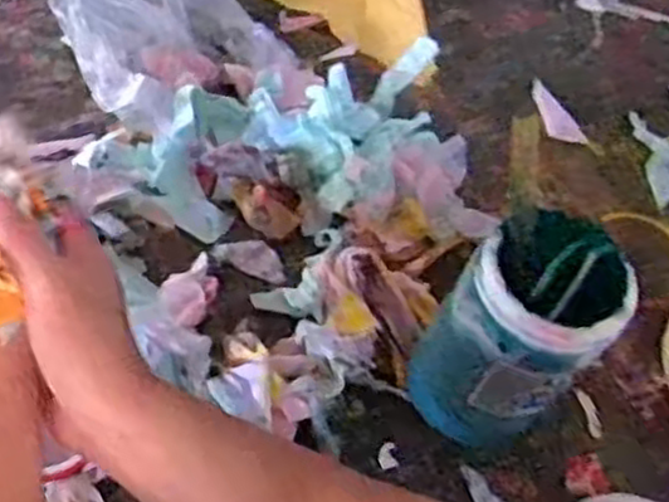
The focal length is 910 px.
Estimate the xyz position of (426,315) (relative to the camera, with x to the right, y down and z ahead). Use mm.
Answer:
(67, 49, 725)

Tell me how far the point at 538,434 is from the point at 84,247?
14.27 inches

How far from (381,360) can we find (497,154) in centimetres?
28.4

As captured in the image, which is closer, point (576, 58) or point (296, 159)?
point (296, 159)

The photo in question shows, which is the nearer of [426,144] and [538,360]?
[538,360]

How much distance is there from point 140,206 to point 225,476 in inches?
12.94

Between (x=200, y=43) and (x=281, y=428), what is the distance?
1.275ft

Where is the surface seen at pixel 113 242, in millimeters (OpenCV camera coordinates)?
(-175, -7, 706)

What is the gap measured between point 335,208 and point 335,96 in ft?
0.36

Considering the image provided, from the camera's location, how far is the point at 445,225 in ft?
2.56

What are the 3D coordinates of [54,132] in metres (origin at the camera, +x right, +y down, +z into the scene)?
(-0.241, -0.102, 0.757)

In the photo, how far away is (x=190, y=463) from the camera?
452 millimetres

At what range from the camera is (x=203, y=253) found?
71.5 cm

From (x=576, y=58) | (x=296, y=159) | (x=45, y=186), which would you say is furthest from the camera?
(x=576, y=58)

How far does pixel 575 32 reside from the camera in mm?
965

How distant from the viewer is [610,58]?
951 millimetres

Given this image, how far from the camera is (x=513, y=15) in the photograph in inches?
38.81

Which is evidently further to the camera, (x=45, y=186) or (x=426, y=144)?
(x=426, y=144)

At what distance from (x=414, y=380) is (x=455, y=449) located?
55 mm

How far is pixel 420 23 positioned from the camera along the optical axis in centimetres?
89.8

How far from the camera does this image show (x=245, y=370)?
63.9 cm

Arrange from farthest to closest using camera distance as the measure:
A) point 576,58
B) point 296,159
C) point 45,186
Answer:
point 576,58, point 296,159, point 45,186

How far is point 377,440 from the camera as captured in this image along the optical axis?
66.8 centimetres
